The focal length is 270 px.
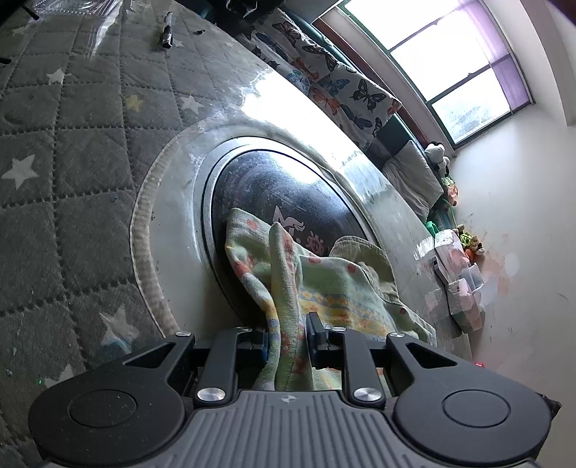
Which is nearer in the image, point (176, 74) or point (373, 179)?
point (176, 74)

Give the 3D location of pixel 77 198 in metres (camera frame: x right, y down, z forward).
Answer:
(-0.115, -0.030, 0.110)

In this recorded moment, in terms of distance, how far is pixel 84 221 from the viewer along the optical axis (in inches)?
4.31

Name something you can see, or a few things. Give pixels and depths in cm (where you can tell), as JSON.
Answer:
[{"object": "small pale-green patterned garment", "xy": [324, 284], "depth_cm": 19.7}, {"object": "pen", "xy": [167, 30]}, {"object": "round black inset plate", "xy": [281, 194], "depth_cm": 25.0}]

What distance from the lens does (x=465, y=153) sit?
2.436 meters

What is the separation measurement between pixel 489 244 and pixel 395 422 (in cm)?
241.1

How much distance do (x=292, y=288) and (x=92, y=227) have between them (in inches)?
4.62

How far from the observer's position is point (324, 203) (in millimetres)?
302

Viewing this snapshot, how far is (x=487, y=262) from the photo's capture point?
1.749m

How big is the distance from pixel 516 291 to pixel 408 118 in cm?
170.7

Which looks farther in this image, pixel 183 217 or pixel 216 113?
pixel 216 113

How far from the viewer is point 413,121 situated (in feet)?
6.912

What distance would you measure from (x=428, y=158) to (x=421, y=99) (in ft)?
2.782

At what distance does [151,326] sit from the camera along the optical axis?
117mm

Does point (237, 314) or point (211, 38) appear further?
point (211, 38)

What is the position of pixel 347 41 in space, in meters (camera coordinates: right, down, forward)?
(0.521, -1.920, 1.823)

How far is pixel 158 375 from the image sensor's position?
0.211 feet

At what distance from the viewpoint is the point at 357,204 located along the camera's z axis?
1.205ft
